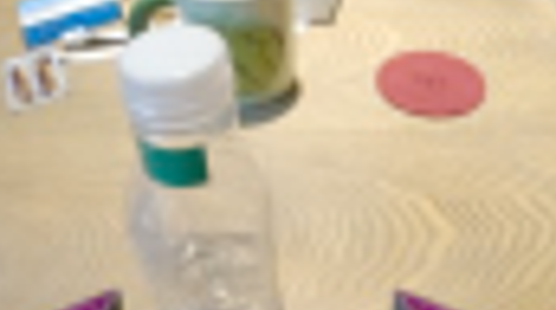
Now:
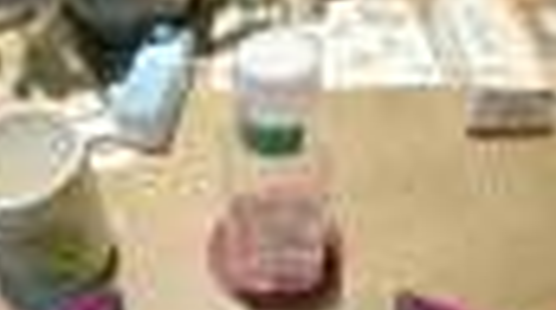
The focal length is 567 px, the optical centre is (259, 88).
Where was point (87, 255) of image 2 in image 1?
[281, 69]
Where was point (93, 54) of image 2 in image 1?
out of view
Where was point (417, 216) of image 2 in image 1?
[538, 68]
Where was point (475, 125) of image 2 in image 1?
out of view
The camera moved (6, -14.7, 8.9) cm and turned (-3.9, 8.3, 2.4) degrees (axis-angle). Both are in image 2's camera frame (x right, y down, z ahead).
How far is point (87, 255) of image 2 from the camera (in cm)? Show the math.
In image 1: (281, 69)
Lens distortion: too large to triangulate
Estimated depth: about 32.6 cm
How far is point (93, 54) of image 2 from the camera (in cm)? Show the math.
In image 1: out of view, so can't triangulate
Estimated depth: about 53.1 cm
